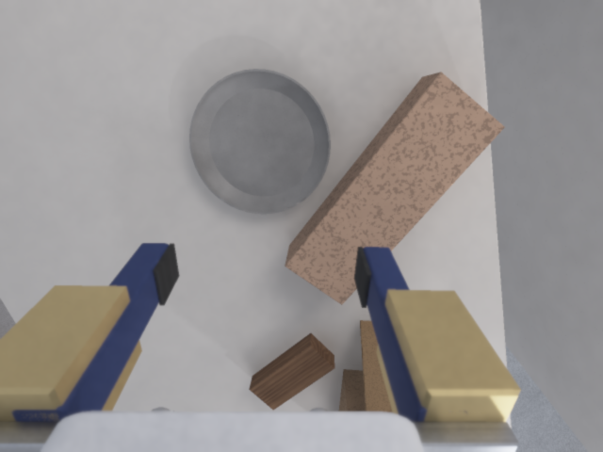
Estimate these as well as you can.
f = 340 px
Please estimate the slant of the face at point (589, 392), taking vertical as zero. around 0 degrees
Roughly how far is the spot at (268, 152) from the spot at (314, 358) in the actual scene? around 23.3 cm
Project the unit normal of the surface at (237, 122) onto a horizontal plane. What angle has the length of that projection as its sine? around 0 degrees
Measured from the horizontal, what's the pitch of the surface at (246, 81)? around 38 degrees
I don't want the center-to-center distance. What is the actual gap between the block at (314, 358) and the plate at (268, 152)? around 15.6 cm
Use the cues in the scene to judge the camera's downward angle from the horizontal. around 70 degrees
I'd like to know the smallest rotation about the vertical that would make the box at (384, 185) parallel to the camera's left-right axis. around 54 degrees
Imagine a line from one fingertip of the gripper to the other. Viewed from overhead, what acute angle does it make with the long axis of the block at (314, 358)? around 44 degrees
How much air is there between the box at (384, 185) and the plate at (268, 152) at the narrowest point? around 1.6 cm
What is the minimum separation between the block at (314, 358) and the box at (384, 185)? around 7.8 cm
